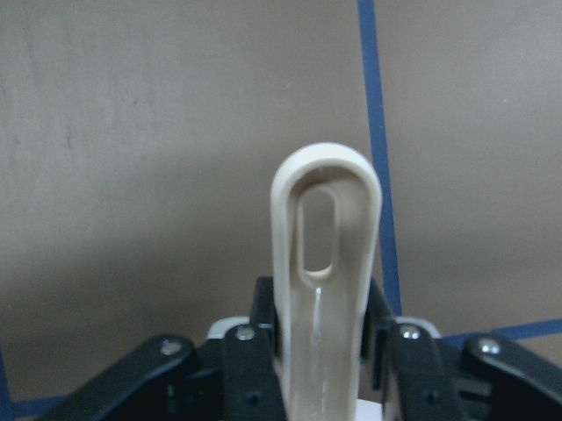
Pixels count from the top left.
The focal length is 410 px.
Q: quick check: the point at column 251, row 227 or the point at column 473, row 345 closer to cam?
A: The point at column 473, row 345 is in front.
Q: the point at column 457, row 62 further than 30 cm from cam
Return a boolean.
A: false
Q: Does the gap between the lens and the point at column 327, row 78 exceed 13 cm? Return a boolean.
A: true
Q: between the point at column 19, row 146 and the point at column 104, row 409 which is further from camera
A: The point at column 19, row 146 is the more distant one.
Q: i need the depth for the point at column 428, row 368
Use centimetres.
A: Approximately 9.1 cm.
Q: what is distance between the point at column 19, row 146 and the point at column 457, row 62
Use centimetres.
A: It's about 25.7 cm.
